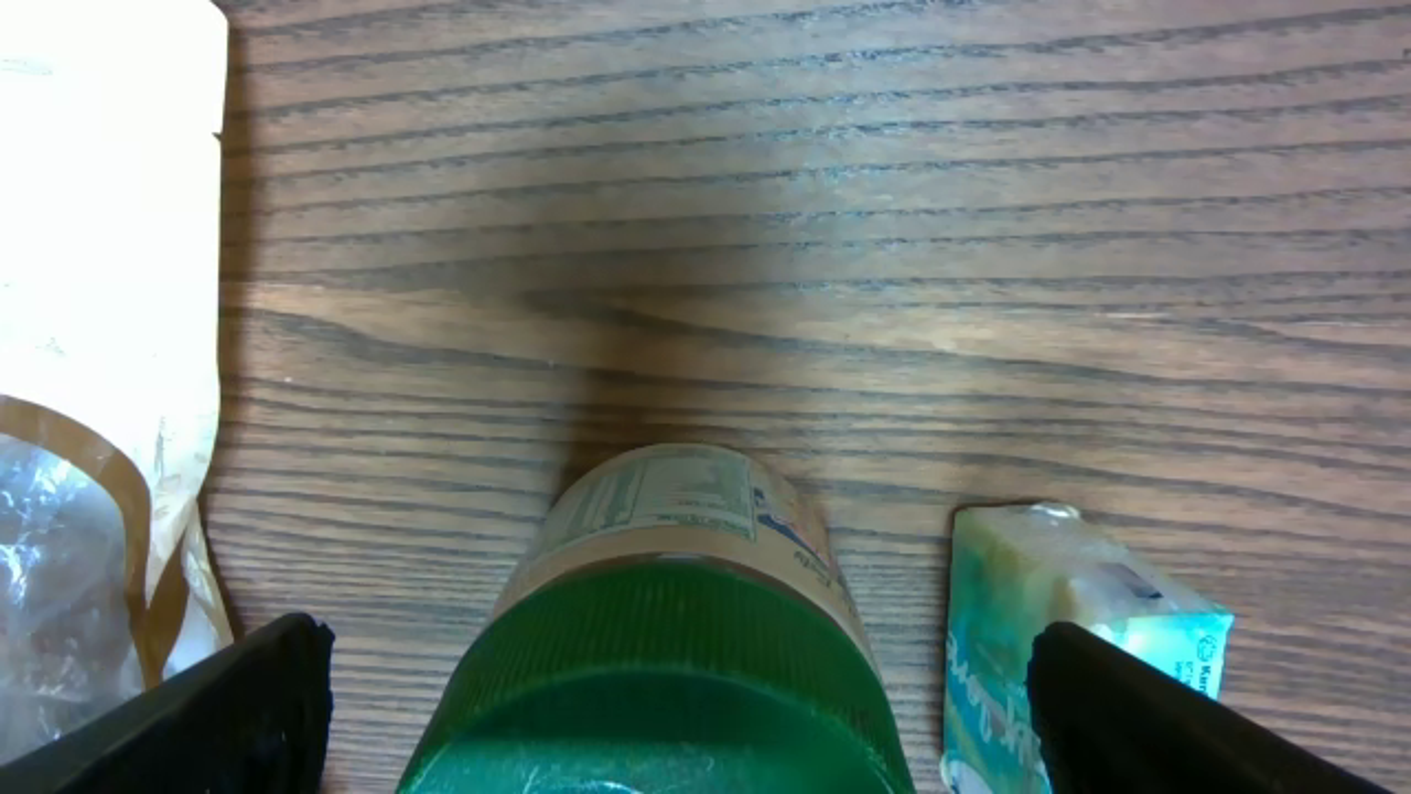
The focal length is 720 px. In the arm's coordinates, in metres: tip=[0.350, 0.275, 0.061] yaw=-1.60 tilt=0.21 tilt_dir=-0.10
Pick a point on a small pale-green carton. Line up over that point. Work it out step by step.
Small pale-green carton: at (1041, 572)
Going straight down, the gripper lands at: (697, 656)
Error right in the image: about 0.062 m
Error up in the image: about -0.004 m
Image right, in the arm's axes = (cos(yaw), sin(yaw)) = (cos(-1.60), sin(-1.60)) = (-0.029, -1.000)
Image up, in the arm's axes = (-sin(yaw), cos(yaw)) = (1.000, -0.029)
Move = error right * image right + error up * image up = 0.062 * (-0.029, -1.000) + (-0.004) * (1.000, -0.029) = (-0.006, -0.062) m
Goal = tip + move = (0.350, 0.275) + (-0.006, -0.062) = (0.344, 0.213) m
Distance to move = sqrt((-0.006)^2 + (-0.062)^2) = 0.062 m
Already lined up (within 0.02 m)? 0.062 >= 0.02, so no
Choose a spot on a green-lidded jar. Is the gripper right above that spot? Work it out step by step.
Green-lidded jar: at (669, 671)
Going straight down, the gripper lands at: (697, 656)
Error right in the image: about -0.003 m
Error up in the image: about 0.008 m (measured in the arm's xy plane; from this camera angle, the point appears below the landing spot)
Image right, in the arm's axes = (cos(yaw), sin(yaw)) = (cos(-1.60), sin(-1.60)) = (-0.029, -1.000)
Image up, in the arm's axes = (-sin(yaw), cos(yaw)) = (1.000, -0.029)
Move = error right * image right + error up * image up = -0.003 * (-0.029, -1.000) + 0.008 * (1.000, -0.029) = (0.008, 0.003) m
Goal = tip + move = (0.350, 0.275) + (0.008, 0.003) = (0.358, 0.278) m
Distance to move = sqrt(0.008^2 + 0.003^2) = 0.009 m
Lined up (within 0.02 m)? 0.009 < 0.02, so yes
